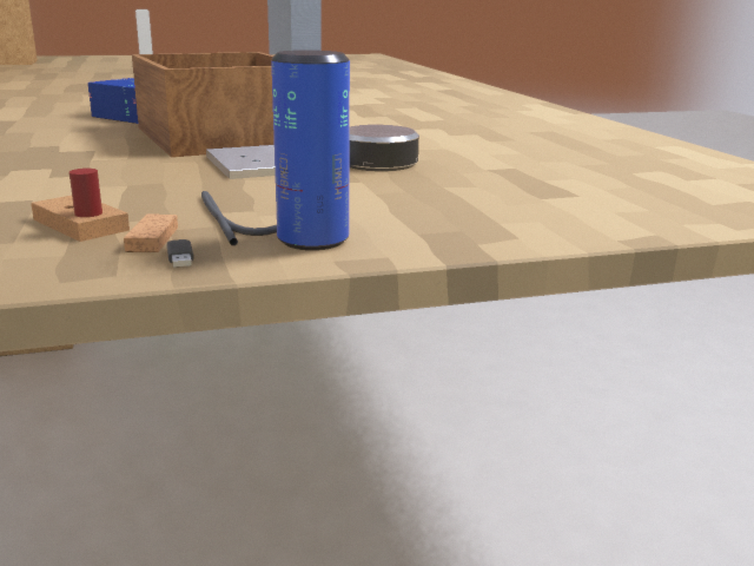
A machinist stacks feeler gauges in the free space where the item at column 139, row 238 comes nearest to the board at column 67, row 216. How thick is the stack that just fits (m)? 0.012
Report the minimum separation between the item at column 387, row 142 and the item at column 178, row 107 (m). 0.073
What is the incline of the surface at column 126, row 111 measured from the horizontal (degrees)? 90
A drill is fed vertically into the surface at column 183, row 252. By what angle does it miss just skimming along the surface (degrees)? 84
